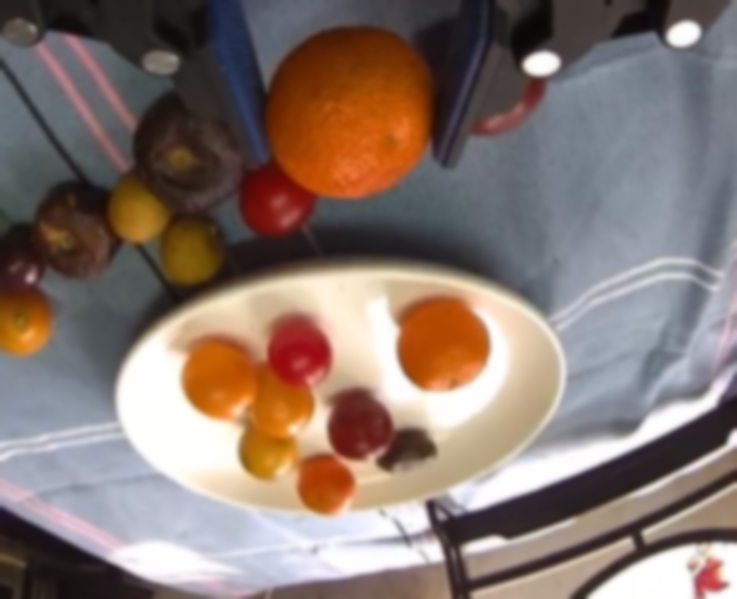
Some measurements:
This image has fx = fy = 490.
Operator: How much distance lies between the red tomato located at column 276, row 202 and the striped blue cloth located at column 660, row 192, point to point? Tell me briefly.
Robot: roughly 188 millimeters
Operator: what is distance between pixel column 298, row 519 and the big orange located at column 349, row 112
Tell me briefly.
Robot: About 449 millimeters, straight-line.
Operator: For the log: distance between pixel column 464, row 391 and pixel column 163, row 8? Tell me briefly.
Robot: Roughly 275 millimeters in a straight line.
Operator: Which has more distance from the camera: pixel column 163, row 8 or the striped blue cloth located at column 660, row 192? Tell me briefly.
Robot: My answer is the striped blue cloth located at column 660, row 192.
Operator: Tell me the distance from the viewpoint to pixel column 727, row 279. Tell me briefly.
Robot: 269 millimeters from the camera.
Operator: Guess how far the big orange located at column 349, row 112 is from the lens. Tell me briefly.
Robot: 98 millimeters or so.
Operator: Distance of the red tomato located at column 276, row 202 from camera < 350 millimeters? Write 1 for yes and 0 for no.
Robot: 1
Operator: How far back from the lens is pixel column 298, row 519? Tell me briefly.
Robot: Around 455 millimeters.
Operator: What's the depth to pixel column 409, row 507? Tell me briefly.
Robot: Depth: 467 millimeters.
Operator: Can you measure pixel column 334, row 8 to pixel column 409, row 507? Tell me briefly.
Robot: Looks like 455 millimeters.
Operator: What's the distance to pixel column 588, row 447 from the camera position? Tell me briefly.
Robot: Around 423 millimeters.
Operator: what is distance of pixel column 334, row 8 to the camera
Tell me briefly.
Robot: It's about 139 millimeters away.
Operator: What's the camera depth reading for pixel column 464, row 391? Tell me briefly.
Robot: Approximately 299 millimeters.
